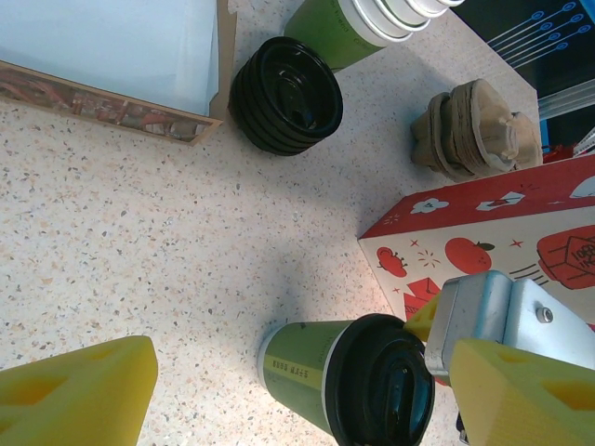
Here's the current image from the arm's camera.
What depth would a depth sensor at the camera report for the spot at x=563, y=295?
10.7 inches

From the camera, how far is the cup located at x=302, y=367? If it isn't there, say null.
9.3 inches

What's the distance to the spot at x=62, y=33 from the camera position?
8.7 inches

